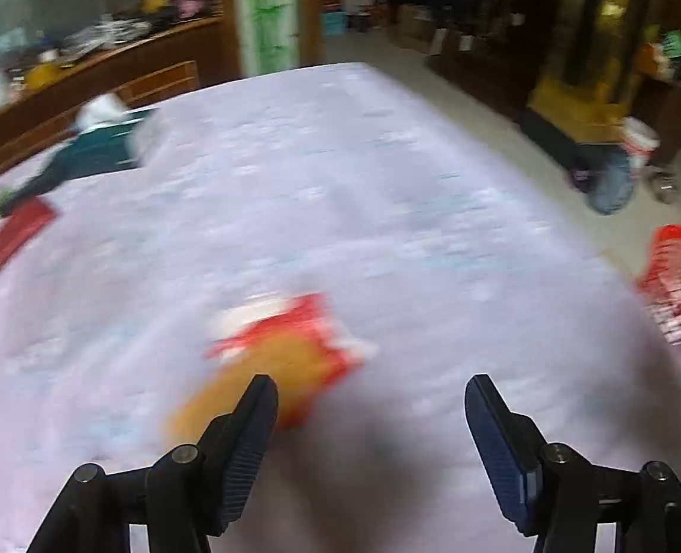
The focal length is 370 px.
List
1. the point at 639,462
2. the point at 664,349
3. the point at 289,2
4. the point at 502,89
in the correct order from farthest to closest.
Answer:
the point at 502,89 > the point at 289,2 > the point at 664,349 > the point at 639,462

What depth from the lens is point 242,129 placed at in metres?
0.479

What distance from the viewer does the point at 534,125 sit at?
1.877 m

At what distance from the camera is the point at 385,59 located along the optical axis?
2.932m

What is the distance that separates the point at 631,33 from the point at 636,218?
1.062m

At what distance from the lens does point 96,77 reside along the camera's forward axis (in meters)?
0.722

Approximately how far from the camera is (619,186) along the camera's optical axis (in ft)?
4.442

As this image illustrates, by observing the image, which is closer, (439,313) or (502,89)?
(439,313)

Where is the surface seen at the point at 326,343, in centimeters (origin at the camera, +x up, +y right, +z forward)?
(-4.5, -1.0, 24.2)

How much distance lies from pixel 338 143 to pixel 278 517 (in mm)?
407

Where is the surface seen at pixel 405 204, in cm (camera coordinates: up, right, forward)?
(7.2, 6.5, 35.8)

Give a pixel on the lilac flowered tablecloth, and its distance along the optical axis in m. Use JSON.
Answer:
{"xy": [375, 177], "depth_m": 0.390}

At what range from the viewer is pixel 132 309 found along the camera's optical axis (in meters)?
0.283

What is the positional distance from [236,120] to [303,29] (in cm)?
74.9

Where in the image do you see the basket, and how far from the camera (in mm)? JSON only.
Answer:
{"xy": [671, 233], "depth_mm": 302}

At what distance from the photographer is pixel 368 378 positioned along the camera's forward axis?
0.793 feet

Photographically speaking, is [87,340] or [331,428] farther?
[87,340]

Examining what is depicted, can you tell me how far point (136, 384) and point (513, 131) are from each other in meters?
2.441

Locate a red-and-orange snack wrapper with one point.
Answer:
(280, 361)

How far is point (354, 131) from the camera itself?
461 mm
